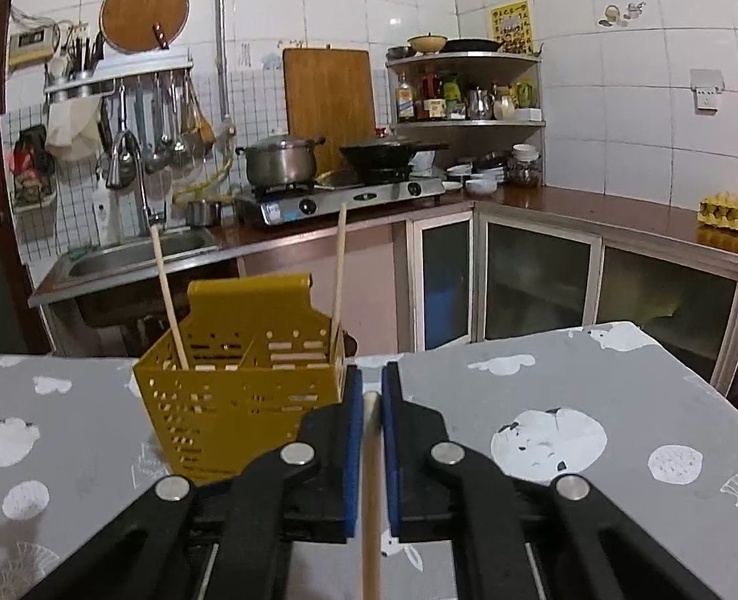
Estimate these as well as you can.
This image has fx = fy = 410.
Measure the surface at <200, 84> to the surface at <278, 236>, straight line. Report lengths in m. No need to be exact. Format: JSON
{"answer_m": 0.8}
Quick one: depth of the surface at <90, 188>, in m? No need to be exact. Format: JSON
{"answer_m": 1.2}
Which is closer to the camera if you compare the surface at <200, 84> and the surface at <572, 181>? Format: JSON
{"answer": "surface at <200, 84>"}
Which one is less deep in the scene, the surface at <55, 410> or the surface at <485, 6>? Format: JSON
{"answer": "surface at <55, 410>"}
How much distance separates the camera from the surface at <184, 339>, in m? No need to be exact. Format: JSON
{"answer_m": 0.3}
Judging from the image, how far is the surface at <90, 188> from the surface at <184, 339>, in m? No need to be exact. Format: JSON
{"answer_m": 1.4}
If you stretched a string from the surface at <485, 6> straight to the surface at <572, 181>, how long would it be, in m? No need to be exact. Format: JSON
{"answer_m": 1.1}
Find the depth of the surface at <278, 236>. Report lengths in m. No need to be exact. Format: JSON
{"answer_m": 1.1}
